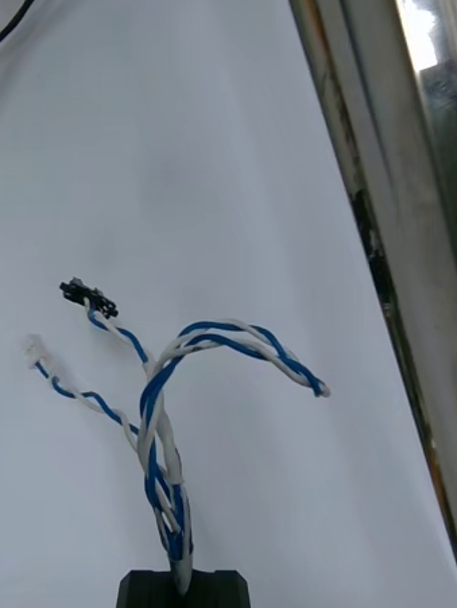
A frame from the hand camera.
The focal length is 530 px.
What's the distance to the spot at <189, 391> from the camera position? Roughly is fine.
16 centimetres
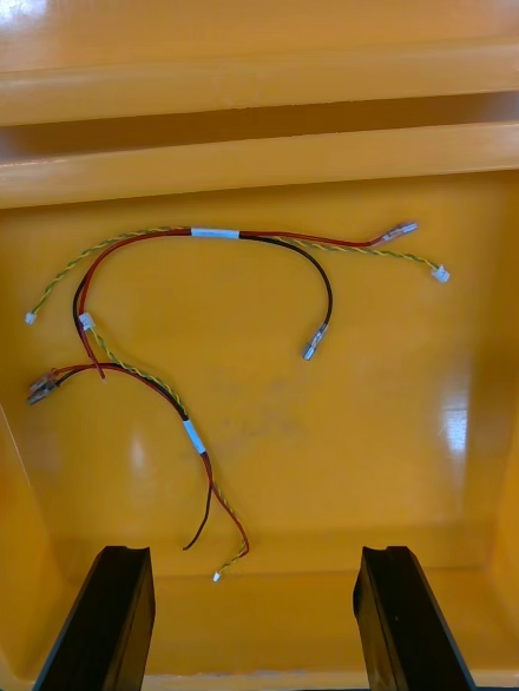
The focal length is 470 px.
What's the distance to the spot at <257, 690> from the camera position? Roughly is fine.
29 centimetres
